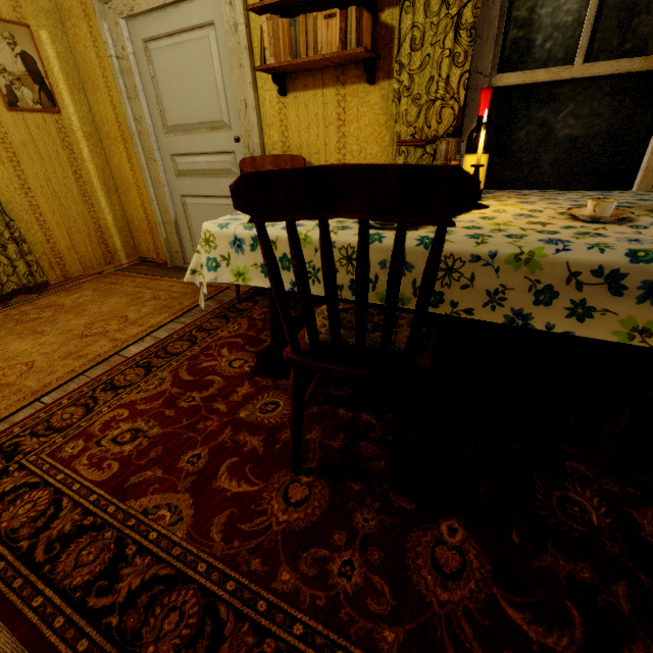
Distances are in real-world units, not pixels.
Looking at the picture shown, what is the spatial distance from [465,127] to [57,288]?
155 inches

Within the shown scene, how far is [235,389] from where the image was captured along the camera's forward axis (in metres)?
1.79

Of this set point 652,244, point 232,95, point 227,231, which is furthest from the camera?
point 232,95

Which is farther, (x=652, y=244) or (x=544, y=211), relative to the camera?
(x=544, y=211)

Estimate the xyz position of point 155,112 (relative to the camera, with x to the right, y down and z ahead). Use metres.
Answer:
(-1.60, -2.00, 3.05)

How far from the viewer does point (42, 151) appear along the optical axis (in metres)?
3.03

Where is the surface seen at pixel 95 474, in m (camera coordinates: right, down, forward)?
(-0.95, 0.61, 1.34)

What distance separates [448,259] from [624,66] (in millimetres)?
1679

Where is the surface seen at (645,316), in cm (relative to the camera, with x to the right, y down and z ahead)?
(87, -3, 89)

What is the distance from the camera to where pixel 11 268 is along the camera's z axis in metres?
2.91

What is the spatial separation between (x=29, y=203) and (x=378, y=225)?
3.51m

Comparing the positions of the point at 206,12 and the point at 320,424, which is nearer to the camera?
the point at 320,424

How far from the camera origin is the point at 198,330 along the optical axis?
94.7 inches

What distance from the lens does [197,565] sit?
103 centimetres

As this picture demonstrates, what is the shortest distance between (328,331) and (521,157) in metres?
1.86

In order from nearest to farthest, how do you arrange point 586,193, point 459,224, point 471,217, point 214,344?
point 459,224 → point 471,217 → point 586,193 → point 214,344

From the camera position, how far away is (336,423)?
1531mm

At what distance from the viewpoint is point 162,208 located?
3500 mm

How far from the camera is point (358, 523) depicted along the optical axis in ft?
3.68

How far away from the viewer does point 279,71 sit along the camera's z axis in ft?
7.39

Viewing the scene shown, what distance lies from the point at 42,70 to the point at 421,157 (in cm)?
348

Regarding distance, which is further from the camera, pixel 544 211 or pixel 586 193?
pixel 586 193

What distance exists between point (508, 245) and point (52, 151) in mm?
4054
